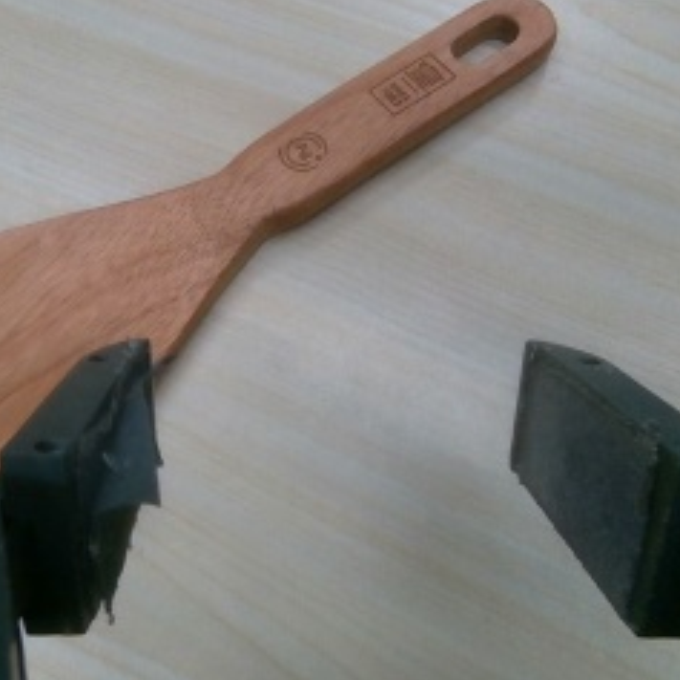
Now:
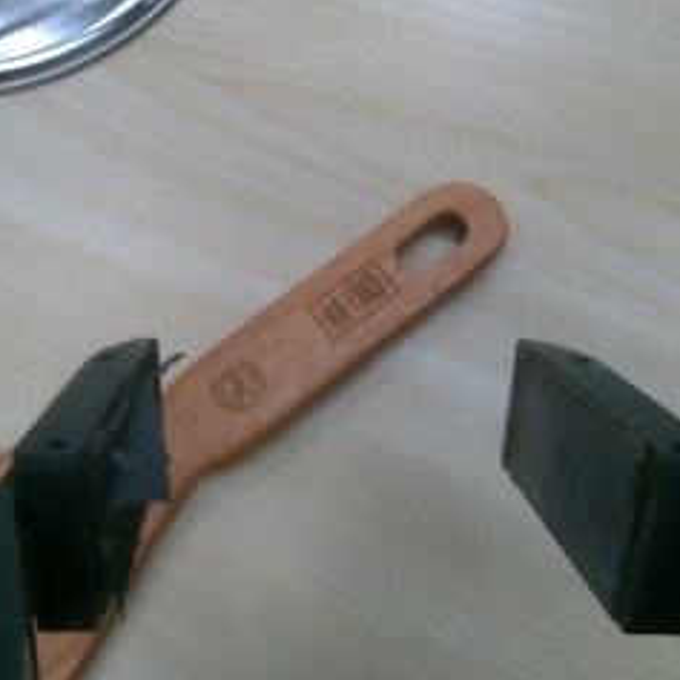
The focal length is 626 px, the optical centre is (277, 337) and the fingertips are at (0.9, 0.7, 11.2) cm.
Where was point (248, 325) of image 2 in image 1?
[313, 104]
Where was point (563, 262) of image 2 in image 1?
[607, 68]
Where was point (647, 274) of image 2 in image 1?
out of view
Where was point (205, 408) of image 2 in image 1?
[272, 168]
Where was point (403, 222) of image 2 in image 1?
[460, 22]
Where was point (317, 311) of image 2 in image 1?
[377, 92]
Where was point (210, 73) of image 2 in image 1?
out of view
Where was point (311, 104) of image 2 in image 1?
out of view
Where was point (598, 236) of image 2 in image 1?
[640, 50]
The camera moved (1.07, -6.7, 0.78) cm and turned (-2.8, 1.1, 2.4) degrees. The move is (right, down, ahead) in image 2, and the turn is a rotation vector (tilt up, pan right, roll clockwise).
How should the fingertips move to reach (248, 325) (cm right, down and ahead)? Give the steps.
Same point in image 1: (313, 104)
Lens distortion: small
Corrected for the turn = (313, 104) rotated by (2.8, -1.1, -2.4) degrees = (291, 68)
Disparity in y = 68 - 325 = -257 px
Pixels from centre = 68 - 337 = -269 px
Depth = (focal length * move down - pixels from centre * move ahead) / disparity = (626 * (-6.7) - (-269) * 0.78) / (-257) = (-4194.2 - (-209.82)) / (-257) = -3984.38 / (-257) = 15.5 cm
Right of the camera = (x - centre x) * depth / focal length = (248 - 277) * 15.5 / 626 = -0.7 cm
Down from the camera = (y - centre y) * depth / focal length = (325 - 337) * 15.5 / 626 = -0.3 cm
Offset = (right, down, depth) - fingertips = (-0.7, -0.3, 15.5) - (0.9, 0.7, 11.2) = (-1.6, -1.0, 4.3) cm
Between the fingers? no
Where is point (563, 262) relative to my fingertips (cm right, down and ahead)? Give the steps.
Same point in image 1: (607, 68)
Lens distortion: small
Corrected for the turn = (607, 68) rotated by (2.8, -1.1, -2.4) degrees = (587, 20)
Disparity in y = 20 - 262 = -242 px
Pixels from centre = 20 - 337 = -317 px
Depth = (focal length * move down - pixels from centre * move ahead) / disparity = (626 * (-6.7) - (-317) * 0.78) / (-242) = (-4194.2 - (-247.26)) / (-242) = -3946.94 / (-242) = 16.3 cm
Right of the camera = (x - centre x) * depth / focal length = (563 - 277) * 16.3 / 626 = 7.4 cm
Down from the camera = (y - centre y) * depth / focal length = (262 - 337) * 16.3 / 626 = -2.0 cm
Offset = (right, down, depth) - fingertips = (7.4, -2.0, 16.3) - (0.9, 0.7, 11.2) = (6.5, -2.7, 5.1) cm
Between the fingers? no
